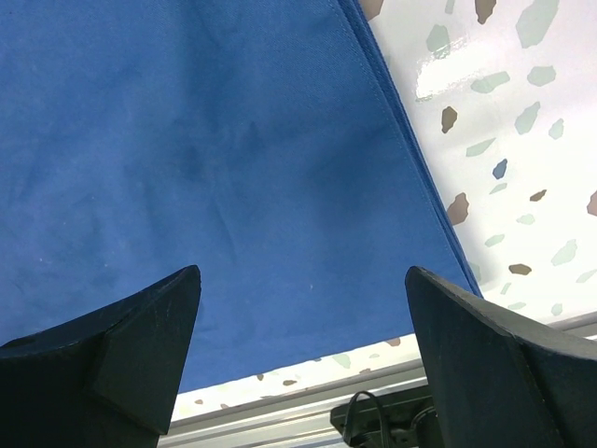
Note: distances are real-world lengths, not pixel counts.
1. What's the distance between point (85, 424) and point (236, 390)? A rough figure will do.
Straight line: 11 inches.
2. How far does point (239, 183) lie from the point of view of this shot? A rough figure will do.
Maybe 8 inches.
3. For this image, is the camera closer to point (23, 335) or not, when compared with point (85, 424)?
no
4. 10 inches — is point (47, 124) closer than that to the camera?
yes
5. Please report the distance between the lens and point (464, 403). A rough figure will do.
Approximately 4 inches.
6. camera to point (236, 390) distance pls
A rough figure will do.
Approximately 13 inches.
